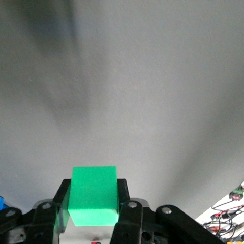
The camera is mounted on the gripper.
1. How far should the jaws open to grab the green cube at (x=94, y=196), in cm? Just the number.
3.5
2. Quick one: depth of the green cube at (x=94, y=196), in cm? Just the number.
13.7
